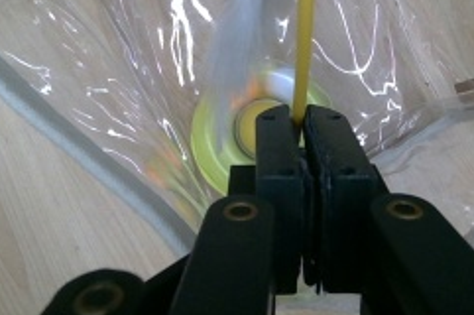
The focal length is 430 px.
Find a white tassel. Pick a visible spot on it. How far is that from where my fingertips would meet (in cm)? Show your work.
Where the fingertips would meet: at (296, 135), depth ~ 11.2 cm
White tassel: at (237, 56), depth ~ 29.4 cm
Ahead = object depth - fingertip depth = 29.4 - 11.2 = 18.2 cm
Right of the fingertips ~ -2.7 cm
Down from the fingertips ~ -4.3 cm
Straight-line distance = sqrt(ahead**2 + right**2 + down**2) = sqrt(18.2**2 + (-2.7)**2 + (-4.3)**2) = 18.9 cm
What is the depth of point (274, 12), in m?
0.302
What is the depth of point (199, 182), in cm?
29.0
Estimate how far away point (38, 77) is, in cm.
28.1
